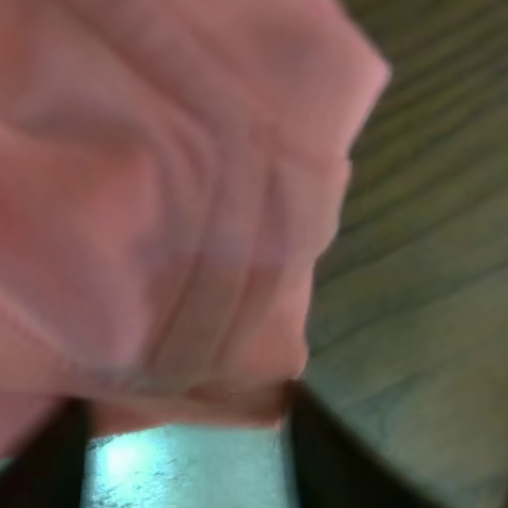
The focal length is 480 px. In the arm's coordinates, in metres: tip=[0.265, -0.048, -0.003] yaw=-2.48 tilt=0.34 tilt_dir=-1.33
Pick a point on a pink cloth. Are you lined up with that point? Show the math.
Pink cloth: pixel (35, 168)
Where the gripper would land: (178, 400)
Gap right in the image ≈ -0.028 m
Gap up in the image ≈ 0.050 m
Image right, in the arm's axes = (cos(yaw), sin(yaw)) = (cos(-2.48), sin(-2.48)) = (-0.789, -0.614)
Image up, in the arm's axes = (-sin(yaw), cos(yaw)) = (0.614, -0.789)
Move = gap right × image right + gap up × image up = -0.028 × (-0.789, -0.614) + 0.050 × (0.614, -0.789) = (0.053, -0.022) m
New position = tip + move = (0.265, -0.048) + (0.053, -0.022) = (0.318, -0.070) m
Length of the move = √(0.053² + (-0.022)²) = 0.057 m
Lined up (within 0.02 m)? 0.057 ≥ 0.02, so no
